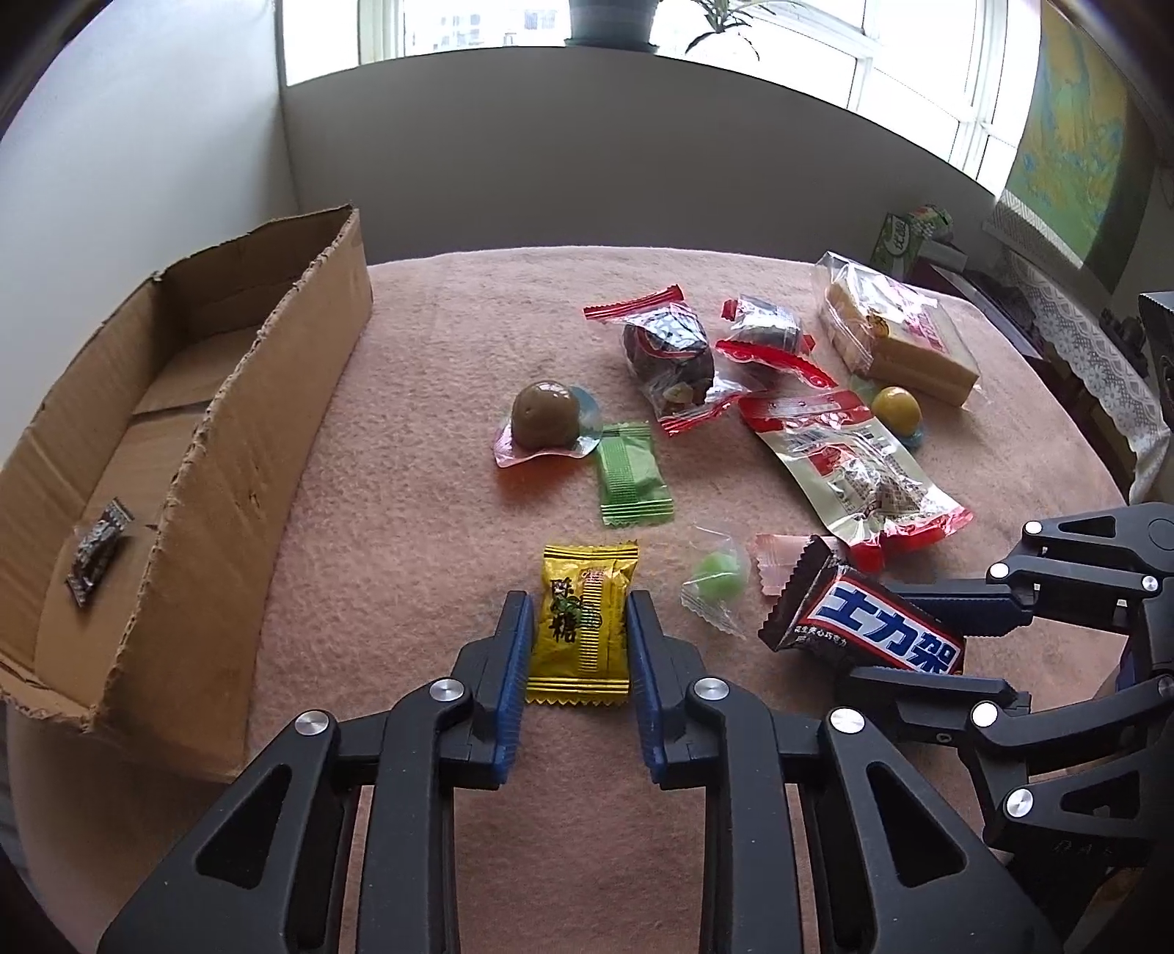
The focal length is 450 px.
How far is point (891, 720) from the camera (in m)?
0.087
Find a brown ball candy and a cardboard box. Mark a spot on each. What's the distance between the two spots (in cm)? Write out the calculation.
Brown ball candy: pixel (544, 419), depth ~ 15.7 cm
Cardboard box: pixel (230, 435), depth ~ 9.2 cm
Offset in the image plane ~ 8.0 cm
Depth offset = 15.7 - 9.2 = 6.5 cm
Distance = sqrt(offset in the image plane**2 + depth offset**2) = sqrt(8.0**2 + 6.5**2) = 10.3 cm
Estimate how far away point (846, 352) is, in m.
0.212
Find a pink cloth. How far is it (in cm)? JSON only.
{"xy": [405, 544], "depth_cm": 13.5}
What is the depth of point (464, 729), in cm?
7.2
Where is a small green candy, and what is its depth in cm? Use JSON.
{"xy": [719, 577], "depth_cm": 11.8}
